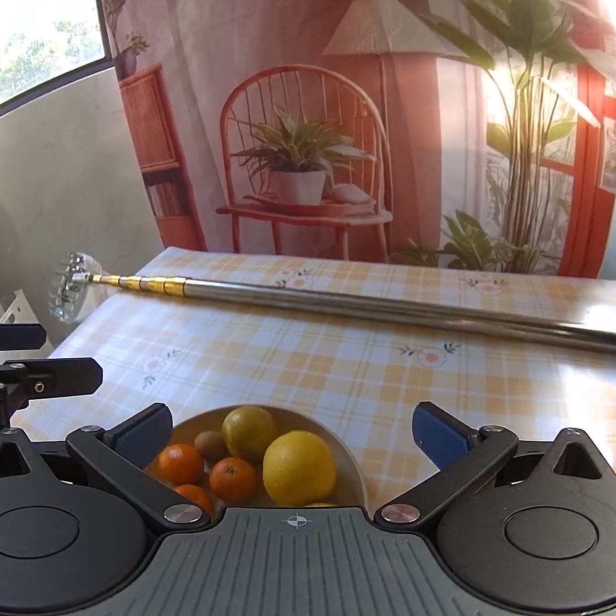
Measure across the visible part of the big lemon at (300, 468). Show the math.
Actual size ~ 5.2 cm
Edges: (262, 468), (335, 468)
Size in the image = 335 - 262 = 73 px
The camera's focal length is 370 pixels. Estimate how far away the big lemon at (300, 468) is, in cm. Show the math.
Depth = focal length * actual size / size in the image = 370 * 5.2 / 73 = 26.4 cm
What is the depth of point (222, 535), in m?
0.053
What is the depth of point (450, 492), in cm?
6.3
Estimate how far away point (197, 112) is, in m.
0.813
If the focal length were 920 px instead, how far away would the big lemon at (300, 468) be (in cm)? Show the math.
Depth = focal length * actual size / size in the image = 920 * 5.2 / 73 = 65.5 cm
